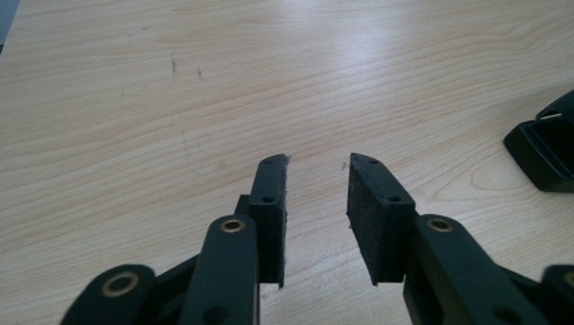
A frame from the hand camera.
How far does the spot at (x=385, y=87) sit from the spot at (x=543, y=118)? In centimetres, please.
10.4
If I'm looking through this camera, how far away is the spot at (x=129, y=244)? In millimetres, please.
163
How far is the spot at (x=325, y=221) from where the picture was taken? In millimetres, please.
170
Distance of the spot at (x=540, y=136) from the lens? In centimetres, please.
18.1
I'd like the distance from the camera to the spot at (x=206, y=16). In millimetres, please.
305
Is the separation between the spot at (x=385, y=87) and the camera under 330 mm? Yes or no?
yes
